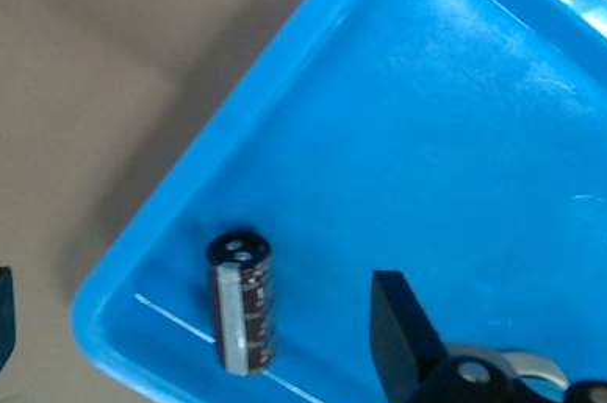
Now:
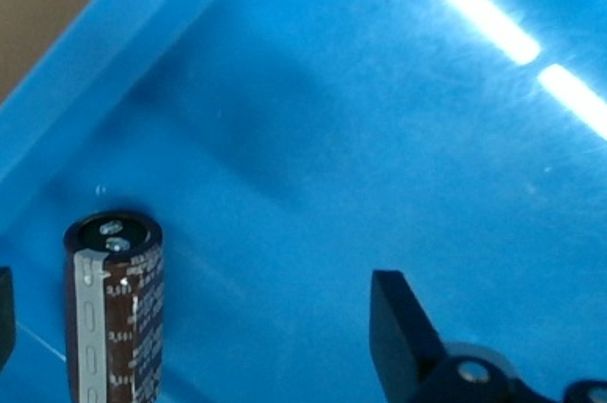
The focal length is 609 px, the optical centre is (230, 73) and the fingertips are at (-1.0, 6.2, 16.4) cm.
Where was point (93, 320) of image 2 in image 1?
[232, 308]
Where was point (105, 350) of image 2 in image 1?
[243, 326]
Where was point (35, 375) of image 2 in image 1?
[188, 349]
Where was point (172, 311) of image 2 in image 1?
[280, 295]
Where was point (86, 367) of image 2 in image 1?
[230, 339]
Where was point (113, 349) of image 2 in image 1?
[249, 324]
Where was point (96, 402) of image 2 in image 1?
[238, 361]
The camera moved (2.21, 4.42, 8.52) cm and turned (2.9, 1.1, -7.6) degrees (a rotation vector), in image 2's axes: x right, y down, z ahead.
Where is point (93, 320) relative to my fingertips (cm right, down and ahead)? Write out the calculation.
Same point in image 1: (232, 308)
Lens distortion: small
With the camera's turn undone = (232, 308) rotated by (-2.9, -1.1, 7.6) degrees = (186, 342)
Disparity in x = 186 - 93 = 93 px
Pixels from centre = 186 - 230 = -44 px
Depth = (focal length · move right - pixels from centre · move ahead) / disparity = (609 · 2.21 - (-44) · 8.52) / 93 = (1345.89 - (-374.88)) / 93 = 1720.77 / 93 = 18.5 cm
Right of the camera = (x - centre x) · depth / focal length = (93 - 230) · 18.5 / 609 = -4.2 cm
Down from the camera = (y - centre y) · depth / focal length = (320 - 73) · 18.5 / 609 = 7.5 cm
From the fingertips = (right, down, depth) - fingertips = (-4.2, 7.5, 18.5) - (-1.0, 6.2, 16.4) = (-3.2, 1.3, 2.1) cm
If I closed now, would that point be between the fingertips? no
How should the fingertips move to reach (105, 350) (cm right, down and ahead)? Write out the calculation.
Same point in image 1: (243, 326)
Lens distortion: small
With the camera's turn undone = (243, 326) rotated by (-2.9, -1.1, 7.6) degrees = (195, 362)
Disparity in x = 195 - 105 = 90 px
Pixels from centre = 195 - 230 = -35 px
Depth = (focal length · move right - pixels from centre · move ahead) / disparity = (609 · 2.21 - (-35) · 8.52) / 90 = (1345.89 - (-298.2)) / 90 = 1644.09 / 90 = 18.3 cm
Right of the camera = (x - centre x) · depth / focal length = (105 - 230) · 18.3 / 609 = -3.8 cm
Down from the camera = (y - centre y) · depth / focal length = (350 - 73) · 18.3 / 609 = 8.3 cm
From the fingertips = (right, down, depth) - fingertips = (-3.8, 8.3, 18.3) - (-1.0, 6.2, 16.4) = (-2.8, 2.1, 1.9) cm
If I closed now, would that point be between the fingertips? no
